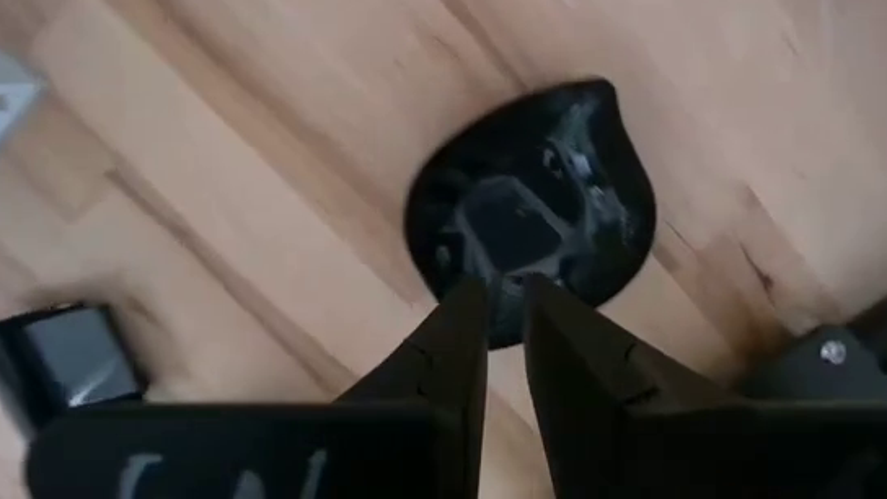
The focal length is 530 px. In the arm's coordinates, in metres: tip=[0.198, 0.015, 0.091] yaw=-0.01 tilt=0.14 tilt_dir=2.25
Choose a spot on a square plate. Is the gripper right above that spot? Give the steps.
Square plate: at (54, 361)
Going straight down, the gripper lands at: (508, 215)
Error right in the image ≈ -0.195 m
Error up in the image ≈ -0.071 m
Image right, in the arm's axes = (cos(yaw), sin(yaw)) = (cos(-0.01), sin(-0.01)) = (1.000, -0.010)
Image up, in the arm's axes = (-sin(yaw), cos(yaw)) = (0.010, 1.000)
Move = error right * image right + error up * image up = -0.195 * (1.000, -0.010) + (-0.071) * (0.010, 1.000) = (-0.196, -0.069) m
Goal = tip + move = (0.198, 0.015) + (-0.196, -0.069) = (0.002, -0.054) m
Distance to move = sqrt((-0.196)^2 + (-0.069)^2) = 0.208 m
Lined up (within 0.02 m)? 0.208 >= 0.02, so no
